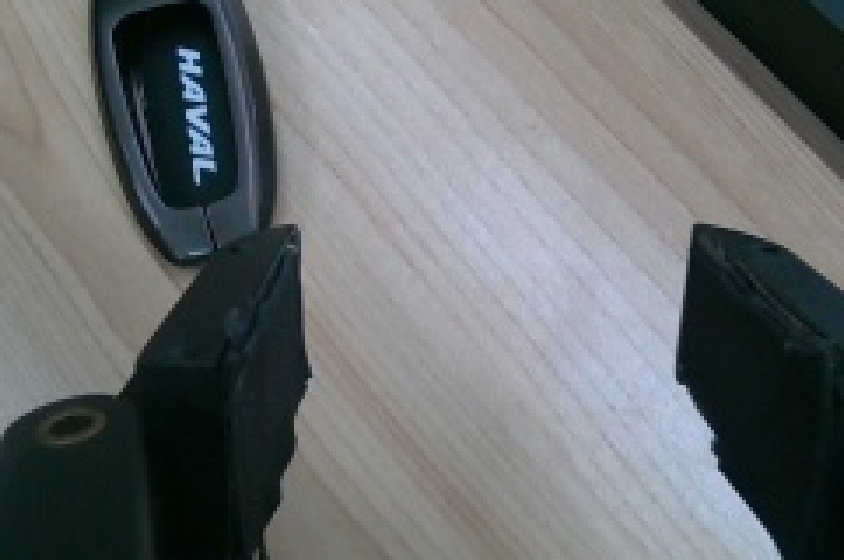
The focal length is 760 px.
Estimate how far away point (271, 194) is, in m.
0.187
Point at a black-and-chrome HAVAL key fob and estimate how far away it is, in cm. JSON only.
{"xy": [180, 75], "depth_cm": 19.4}
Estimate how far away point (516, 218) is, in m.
0.194
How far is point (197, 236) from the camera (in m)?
0.181
